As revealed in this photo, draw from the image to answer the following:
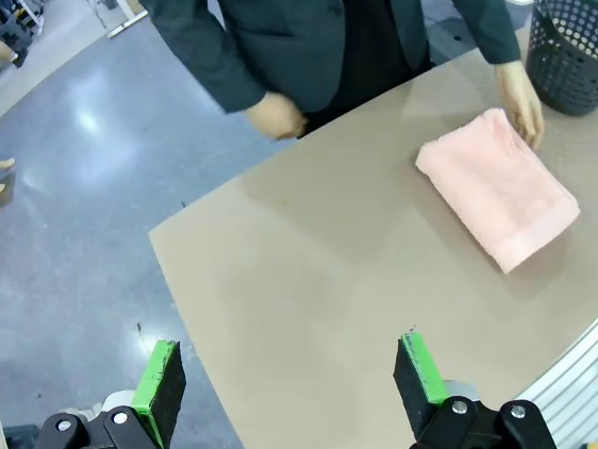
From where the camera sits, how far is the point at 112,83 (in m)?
2.310

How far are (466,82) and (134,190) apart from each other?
5.440 ft

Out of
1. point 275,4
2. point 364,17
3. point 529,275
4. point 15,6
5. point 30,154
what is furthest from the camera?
point 15,6

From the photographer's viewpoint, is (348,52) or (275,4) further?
(348,52)

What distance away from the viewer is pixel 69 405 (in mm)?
1442

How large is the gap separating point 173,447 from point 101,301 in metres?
0.763

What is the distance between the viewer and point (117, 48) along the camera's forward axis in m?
2.499

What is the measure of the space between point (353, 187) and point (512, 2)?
0.818m

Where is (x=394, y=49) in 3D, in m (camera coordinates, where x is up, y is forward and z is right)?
(0.344, 0.690, 0.187)

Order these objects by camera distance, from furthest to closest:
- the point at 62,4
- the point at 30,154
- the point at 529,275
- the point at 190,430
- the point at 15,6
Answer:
the point at 62,4 > the point at 15,6 > the point at 30,154 > the point at 190,430 > the point at 529,275

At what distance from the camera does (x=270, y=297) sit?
625 mm

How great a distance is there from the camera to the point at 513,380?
50.1 centimetres

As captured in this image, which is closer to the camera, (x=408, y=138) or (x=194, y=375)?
(x=408, y=138)

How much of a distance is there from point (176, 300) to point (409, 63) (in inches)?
25.90

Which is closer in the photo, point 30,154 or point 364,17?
point 364,17

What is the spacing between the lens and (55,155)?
2.122 metres

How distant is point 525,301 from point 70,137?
2554 millimetres

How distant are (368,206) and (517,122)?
326 mm

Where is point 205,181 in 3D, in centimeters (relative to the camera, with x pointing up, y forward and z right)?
(20.9, 181.4, -44.7)

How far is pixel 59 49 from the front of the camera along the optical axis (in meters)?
2.714

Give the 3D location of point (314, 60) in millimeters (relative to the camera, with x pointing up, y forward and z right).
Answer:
(277, 611, 27)

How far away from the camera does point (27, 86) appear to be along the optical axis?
258.8 cm

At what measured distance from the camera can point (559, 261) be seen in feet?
1.838
